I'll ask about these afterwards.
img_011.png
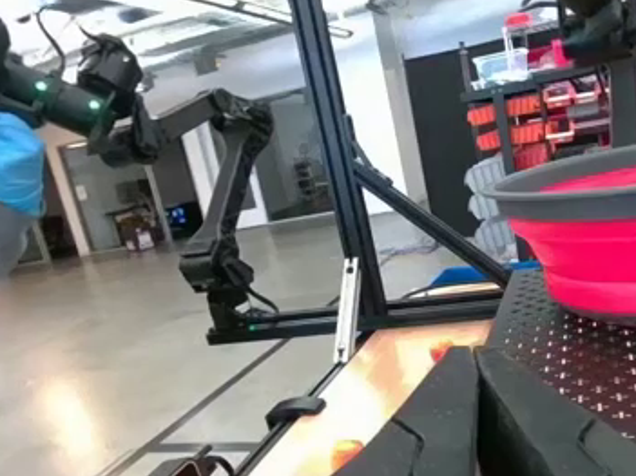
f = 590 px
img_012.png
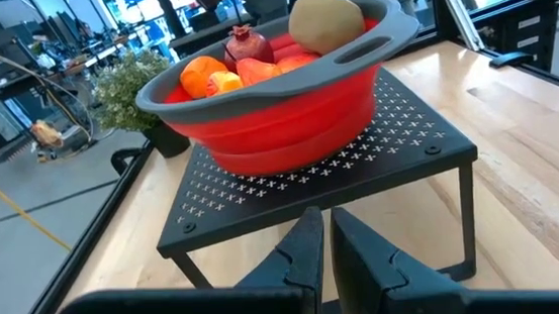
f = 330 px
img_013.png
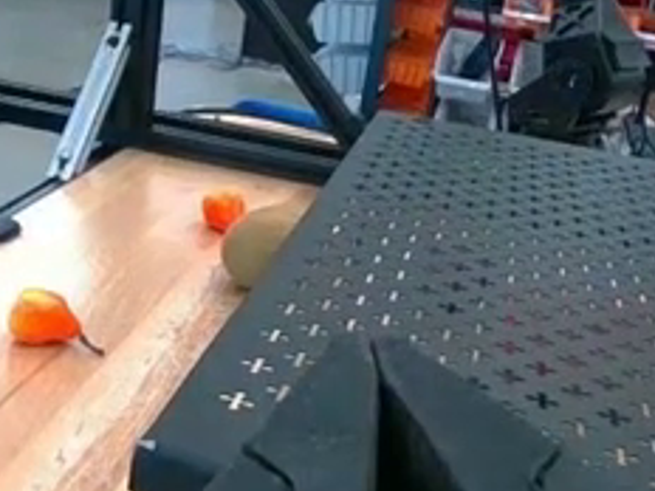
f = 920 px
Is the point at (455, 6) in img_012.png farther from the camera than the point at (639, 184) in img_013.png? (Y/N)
Y
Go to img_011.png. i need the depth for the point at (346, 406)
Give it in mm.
762 mm
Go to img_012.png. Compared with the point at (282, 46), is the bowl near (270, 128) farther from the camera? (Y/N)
N
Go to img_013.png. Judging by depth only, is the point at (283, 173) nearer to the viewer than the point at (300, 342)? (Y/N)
N
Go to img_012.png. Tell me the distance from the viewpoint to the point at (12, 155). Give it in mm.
5433 mm
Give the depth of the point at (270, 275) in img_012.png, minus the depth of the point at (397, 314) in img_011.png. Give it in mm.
-1016 mm
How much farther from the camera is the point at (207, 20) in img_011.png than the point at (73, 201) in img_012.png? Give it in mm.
2935 mm
